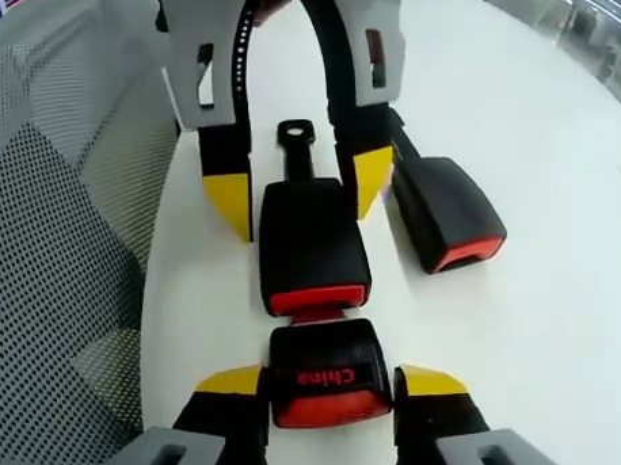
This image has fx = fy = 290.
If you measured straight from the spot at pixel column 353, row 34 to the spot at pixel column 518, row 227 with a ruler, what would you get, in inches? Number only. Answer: 7.6
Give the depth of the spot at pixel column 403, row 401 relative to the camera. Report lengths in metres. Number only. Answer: 0.080
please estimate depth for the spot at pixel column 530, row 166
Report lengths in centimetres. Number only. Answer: 22.2
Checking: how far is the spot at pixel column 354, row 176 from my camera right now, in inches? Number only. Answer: 5.5
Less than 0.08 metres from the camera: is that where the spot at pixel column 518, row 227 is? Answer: no
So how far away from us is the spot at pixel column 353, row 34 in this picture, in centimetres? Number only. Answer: 9.5
